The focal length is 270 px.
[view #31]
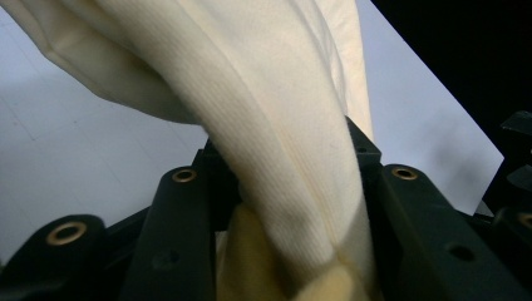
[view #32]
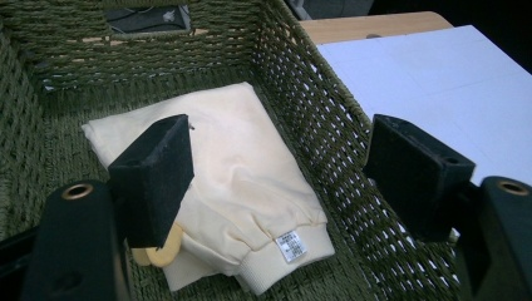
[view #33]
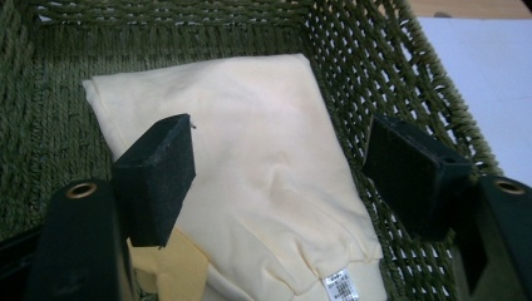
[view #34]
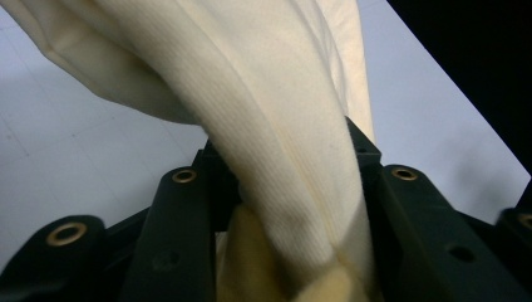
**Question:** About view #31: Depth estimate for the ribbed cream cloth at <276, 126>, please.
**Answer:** 0.065 metres.

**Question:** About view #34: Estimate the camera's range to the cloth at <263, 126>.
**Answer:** 0.063 metres.

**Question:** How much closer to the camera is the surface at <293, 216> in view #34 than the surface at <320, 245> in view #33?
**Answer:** 0.108 metres.

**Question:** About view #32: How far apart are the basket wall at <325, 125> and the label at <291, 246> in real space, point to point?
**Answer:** 0.114 metres.

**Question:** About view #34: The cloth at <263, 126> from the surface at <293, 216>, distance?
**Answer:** 0.023 metres.

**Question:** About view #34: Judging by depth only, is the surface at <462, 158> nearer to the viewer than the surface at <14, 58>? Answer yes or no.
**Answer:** No.

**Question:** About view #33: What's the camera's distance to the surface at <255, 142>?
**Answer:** 0.195 metres.

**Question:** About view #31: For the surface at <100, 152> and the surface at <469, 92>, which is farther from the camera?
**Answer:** The surface at <469, 92>.

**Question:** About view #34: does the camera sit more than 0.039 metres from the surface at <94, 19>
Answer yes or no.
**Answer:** Yes.

